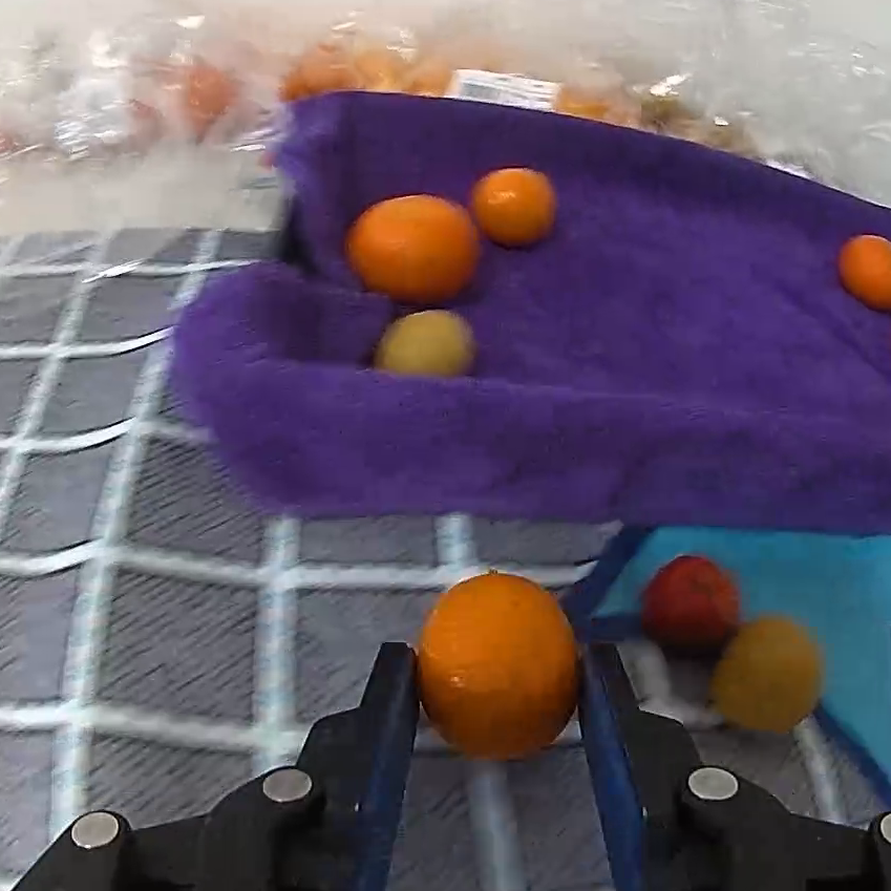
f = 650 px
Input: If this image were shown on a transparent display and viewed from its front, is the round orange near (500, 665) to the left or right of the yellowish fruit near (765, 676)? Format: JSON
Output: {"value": "left"}
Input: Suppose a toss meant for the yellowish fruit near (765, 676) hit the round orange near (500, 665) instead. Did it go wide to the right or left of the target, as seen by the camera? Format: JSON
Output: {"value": "left"}
